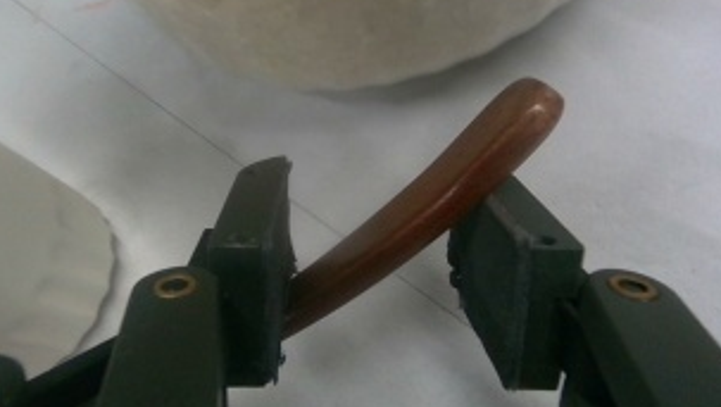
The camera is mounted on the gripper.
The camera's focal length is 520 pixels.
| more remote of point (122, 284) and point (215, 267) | Point (122, 284) |
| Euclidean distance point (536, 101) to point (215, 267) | 0.06 m |
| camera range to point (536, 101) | 0.08 m |
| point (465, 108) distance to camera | 0.15 m |
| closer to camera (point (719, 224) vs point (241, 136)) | Point (719, 224) |
